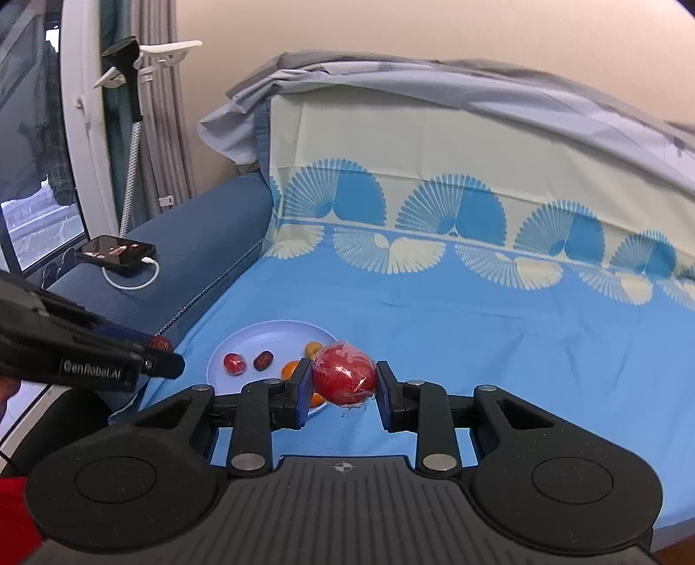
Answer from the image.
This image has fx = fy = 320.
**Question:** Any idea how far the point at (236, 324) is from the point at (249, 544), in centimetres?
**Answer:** approximately 54.8 cm

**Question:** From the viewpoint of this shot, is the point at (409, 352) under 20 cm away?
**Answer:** no

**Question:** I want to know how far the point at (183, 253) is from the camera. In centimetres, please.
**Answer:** approximately 52.5 cm

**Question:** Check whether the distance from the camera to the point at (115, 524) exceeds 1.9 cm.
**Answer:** yes

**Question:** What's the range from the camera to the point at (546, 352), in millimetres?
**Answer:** approximately 460 mm

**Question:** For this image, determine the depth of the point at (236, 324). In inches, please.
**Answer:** approximately 21.8 in

